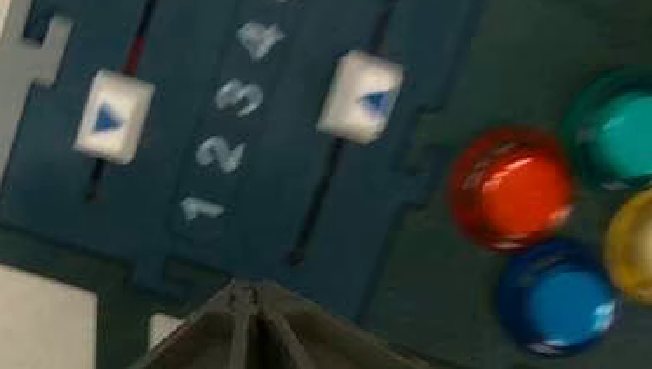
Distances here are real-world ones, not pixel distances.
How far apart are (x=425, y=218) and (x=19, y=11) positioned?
0.377 ft

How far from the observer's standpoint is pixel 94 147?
0.549ft

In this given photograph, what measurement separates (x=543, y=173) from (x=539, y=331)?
42 millimetres

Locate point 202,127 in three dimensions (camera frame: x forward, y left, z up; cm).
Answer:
(18.6, 3.1, 1.4)

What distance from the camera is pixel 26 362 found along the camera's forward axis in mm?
273

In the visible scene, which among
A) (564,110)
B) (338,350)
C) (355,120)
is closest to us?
(338,350)

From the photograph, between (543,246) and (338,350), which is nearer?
(338,350)

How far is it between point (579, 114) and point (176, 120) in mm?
104

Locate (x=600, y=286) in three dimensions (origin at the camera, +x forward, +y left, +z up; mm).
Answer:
(209, -70, -26)

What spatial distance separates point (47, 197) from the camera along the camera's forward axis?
0.591ft

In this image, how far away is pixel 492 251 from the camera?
0.687ft

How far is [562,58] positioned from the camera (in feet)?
0.67

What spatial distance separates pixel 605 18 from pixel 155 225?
0.415 feet

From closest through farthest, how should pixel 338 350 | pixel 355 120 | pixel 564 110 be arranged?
1. pixel 338 350
2. pixel 355 120
3. pixel 564 110

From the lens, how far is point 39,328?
27.2 centimetres

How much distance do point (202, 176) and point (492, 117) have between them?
3.00 inches

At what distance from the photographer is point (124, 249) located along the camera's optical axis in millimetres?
187

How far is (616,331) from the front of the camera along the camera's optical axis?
0.22m

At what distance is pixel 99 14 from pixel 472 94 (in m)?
0.10

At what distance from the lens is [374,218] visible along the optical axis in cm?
20.0

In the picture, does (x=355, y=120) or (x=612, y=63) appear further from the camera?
(x=612, y=63)

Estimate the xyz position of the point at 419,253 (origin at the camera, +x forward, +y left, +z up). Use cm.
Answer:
(20.5, -2.4, -1.8)

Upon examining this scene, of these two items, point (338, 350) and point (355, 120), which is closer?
point (338, 350)
